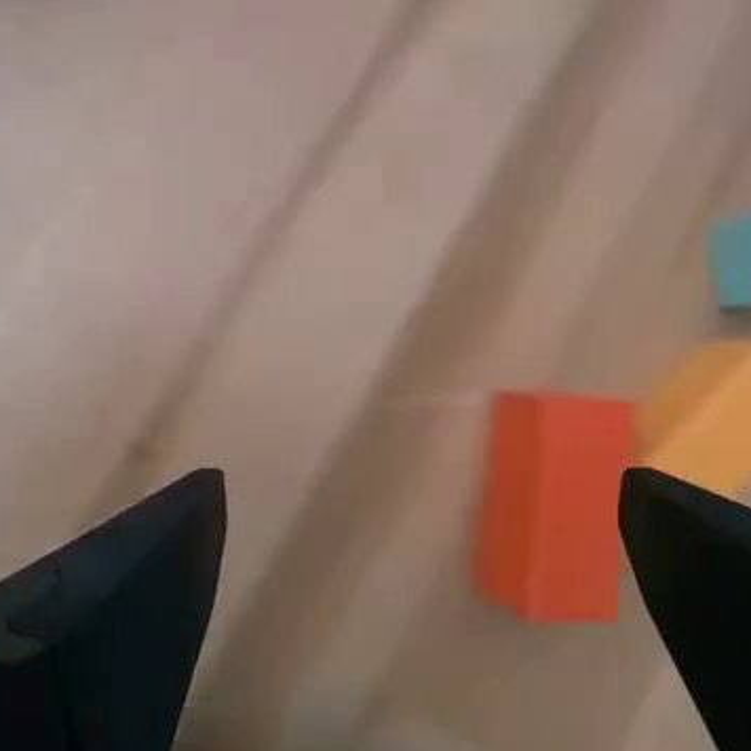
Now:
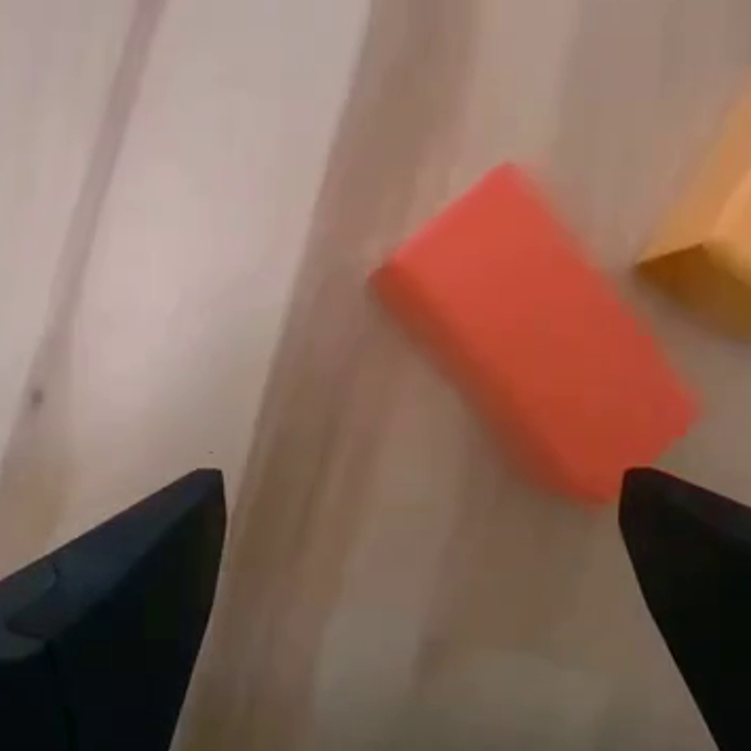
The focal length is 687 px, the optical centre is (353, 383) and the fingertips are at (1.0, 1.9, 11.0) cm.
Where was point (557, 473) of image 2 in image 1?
[522, 590]
